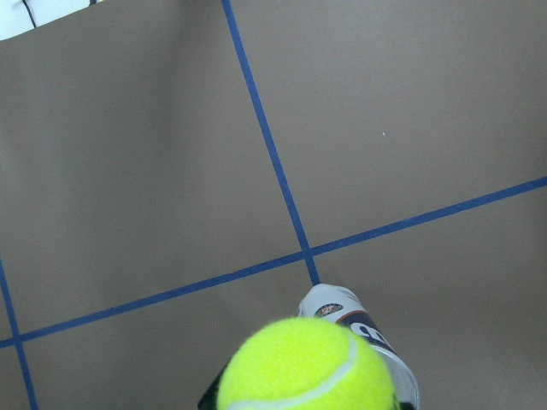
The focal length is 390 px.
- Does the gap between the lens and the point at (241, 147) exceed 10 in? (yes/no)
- Yes.
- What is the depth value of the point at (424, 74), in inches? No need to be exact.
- 19 in.
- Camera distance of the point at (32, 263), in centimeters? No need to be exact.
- 52 cm.
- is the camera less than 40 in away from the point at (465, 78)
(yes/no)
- Yes.
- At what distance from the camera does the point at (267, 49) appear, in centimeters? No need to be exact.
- 50 cm.
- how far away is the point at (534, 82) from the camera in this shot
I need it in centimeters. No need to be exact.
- 46 cm.
